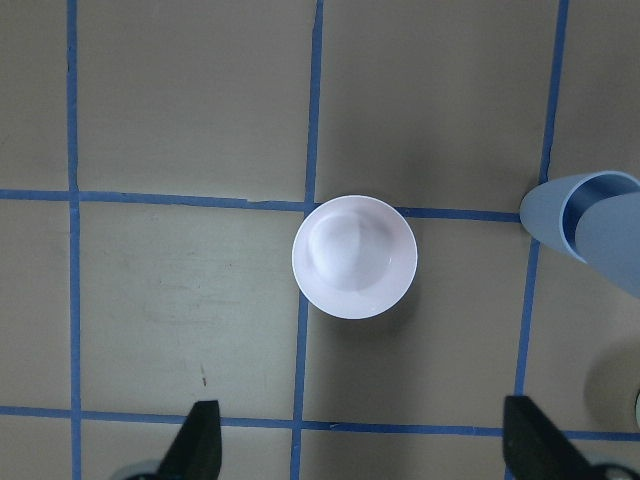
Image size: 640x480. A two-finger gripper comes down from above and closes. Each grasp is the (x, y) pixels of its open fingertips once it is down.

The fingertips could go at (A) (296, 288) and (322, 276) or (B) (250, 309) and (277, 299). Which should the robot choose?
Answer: A

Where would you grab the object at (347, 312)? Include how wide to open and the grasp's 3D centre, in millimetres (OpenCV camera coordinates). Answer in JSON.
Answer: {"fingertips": [[330, 224], [333, 189]], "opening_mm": 35, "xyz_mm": [8, -33, 467]}

